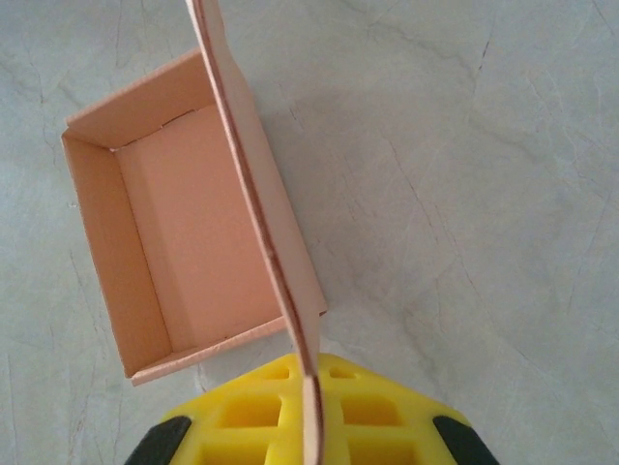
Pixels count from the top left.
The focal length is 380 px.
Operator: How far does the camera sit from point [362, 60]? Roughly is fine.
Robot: About 23 centimetres.
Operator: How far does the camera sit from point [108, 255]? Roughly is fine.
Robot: About 22 centimetres.
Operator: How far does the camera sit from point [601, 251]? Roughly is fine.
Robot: About 19 centimetres.
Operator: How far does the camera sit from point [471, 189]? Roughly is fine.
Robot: About 20 centimetres.
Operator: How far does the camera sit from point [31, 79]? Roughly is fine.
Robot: About 29 centimetres.
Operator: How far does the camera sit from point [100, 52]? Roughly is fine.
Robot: About 28 centimetres.
